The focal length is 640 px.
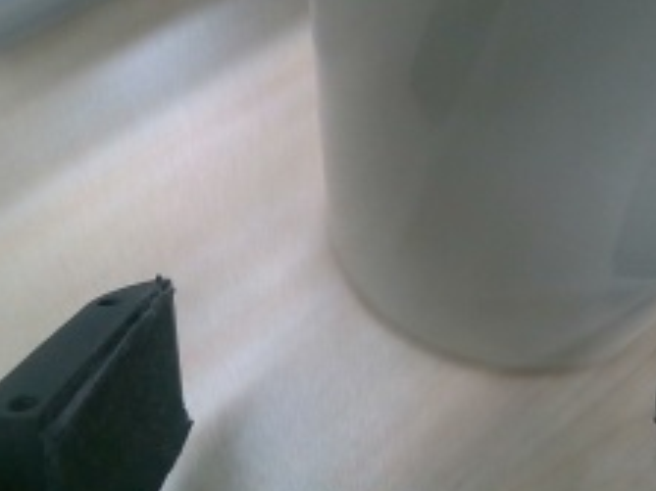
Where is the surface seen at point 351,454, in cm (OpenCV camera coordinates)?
(0.5, 4.0, 12.0)

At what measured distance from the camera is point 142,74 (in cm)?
17.4

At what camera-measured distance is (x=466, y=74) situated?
7.7 centimetres

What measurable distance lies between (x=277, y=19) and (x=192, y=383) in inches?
4.29

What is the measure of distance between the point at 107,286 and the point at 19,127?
0.054 m

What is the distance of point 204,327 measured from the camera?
13.5 centimetres

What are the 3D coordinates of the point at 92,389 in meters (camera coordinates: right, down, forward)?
(-0.026, 0.016, 0.071)

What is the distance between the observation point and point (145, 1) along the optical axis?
7.47 inches

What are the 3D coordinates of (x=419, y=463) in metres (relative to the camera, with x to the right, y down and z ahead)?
(0.017, 0.042, 0.119)

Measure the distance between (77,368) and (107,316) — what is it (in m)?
0.013

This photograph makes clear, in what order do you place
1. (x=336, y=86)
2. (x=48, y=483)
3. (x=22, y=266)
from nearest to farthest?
(x=48, y=483), (x=336, y=86), (x=22, y=266)

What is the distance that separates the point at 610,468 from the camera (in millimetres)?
118

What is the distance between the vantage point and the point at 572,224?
91mm

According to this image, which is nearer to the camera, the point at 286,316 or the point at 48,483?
the point at 48,483

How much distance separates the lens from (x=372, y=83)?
0.296ft

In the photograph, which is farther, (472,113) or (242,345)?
(242,345)

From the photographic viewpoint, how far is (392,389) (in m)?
0.127

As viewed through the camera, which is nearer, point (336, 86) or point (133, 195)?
point (336, 86)

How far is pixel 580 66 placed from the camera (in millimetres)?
70

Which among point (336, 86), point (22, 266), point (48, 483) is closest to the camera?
point (48, 483)

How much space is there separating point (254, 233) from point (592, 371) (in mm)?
79

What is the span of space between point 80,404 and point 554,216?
0.217ft
